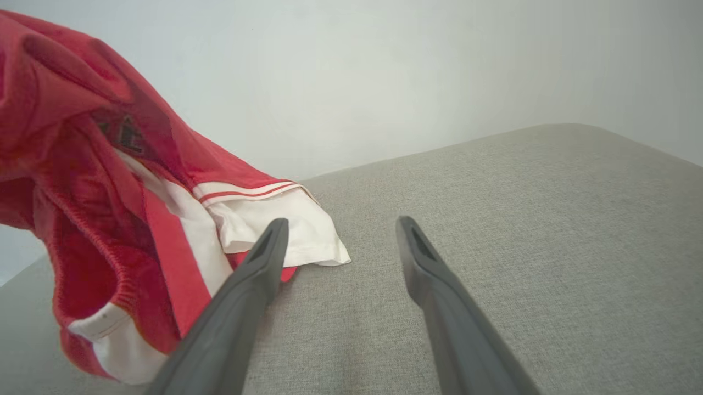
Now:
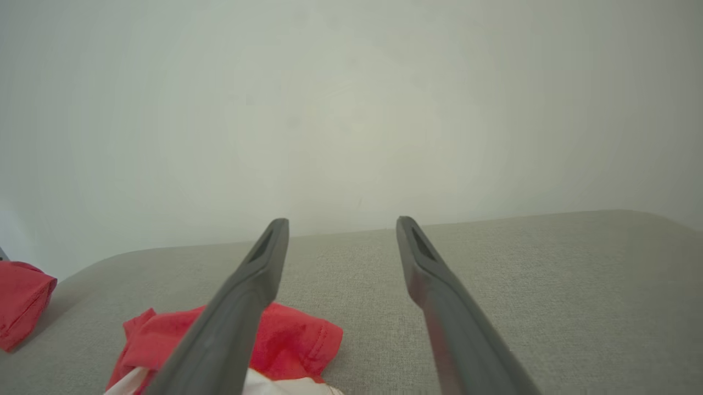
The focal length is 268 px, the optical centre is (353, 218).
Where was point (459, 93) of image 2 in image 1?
[393, 23]
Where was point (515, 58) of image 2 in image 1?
out of view
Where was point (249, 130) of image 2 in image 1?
[183, 87]
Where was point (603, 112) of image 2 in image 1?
[532, 29]
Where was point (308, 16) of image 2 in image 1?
out of view
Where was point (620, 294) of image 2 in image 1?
[535, 185]
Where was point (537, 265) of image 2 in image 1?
[467, 174]
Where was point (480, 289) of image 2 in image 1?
[415, 201]
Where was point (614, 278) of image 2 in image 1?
[533, 174]
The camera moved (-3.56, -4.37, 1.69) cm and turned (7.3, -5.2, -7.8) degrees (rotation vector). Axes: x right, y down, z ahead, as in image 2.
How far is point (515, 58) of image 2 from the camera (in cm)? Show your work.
Same point in image 1: out of view, so can't triangulate
Depth ~ 45.3 cm
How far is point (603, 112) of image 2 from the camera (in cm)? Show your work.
Same point in image 1: (532, 29)
Lens distortion: too large to triangulate
Depth ~ 45.8 cm
